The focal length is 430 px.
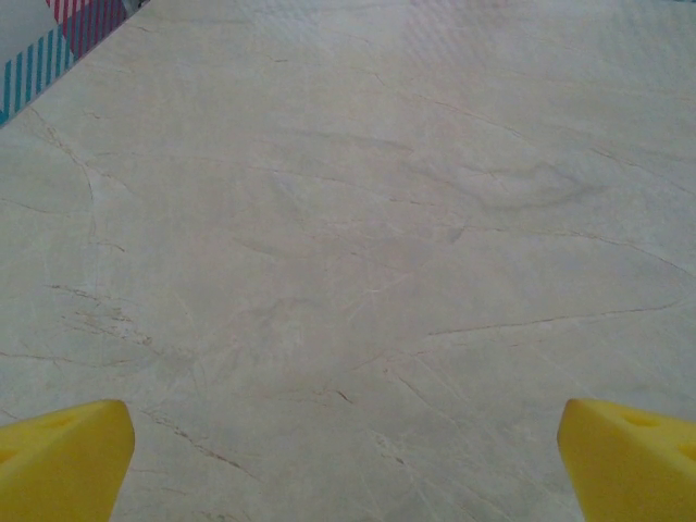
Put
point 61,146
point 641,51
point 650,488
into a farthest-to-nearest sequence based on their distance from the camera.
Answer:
point 641,51 → point 61,146 → point 650,488

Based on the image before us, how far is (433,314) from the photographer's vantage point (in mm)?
168

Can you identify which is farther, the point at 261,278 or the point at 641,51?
the point at 641,51

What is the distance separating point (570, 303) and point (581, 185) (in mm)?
74

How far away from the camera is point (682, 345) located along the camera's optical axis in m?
0.159

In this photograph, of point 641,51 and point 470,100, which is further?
point 641,51

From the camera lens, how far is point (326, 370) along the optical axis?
6.05 inches

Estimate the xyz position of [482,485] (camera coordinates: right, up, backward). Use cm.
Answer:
(4.3, -6.9, -13.1)

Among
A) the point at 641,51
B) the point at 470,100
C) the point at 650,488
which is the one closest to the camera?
the point at 650,488

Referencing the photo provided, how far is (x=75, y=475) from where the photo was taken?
75mm

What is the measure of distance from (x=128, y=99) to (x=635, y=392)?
0.295m

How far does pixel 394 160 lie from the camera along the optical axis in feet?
0.730

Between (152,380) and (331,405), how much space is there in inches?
2.53

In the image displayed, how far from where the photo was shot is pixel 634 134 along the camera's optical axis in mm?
236

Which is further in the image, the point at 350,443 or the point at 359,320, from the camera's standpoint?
the point at 359,320

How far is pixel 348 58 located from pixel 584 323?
221 mm

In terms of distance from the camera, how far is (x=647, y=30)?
310 mm

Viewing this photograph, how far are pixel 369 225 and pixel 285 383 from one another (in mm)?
81

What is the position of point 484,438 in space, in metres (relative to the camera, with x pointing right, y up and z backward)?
(0.047, -0.058, -0.139)

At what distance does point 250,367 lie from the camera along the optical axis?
15.5cm

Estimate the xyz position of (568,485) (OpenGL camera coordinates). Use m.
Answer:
(0.070, -0.069, -0.131)

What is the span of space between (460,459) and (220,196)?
6.04 inches

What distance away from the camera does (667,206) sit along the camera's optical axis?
0.665 ft
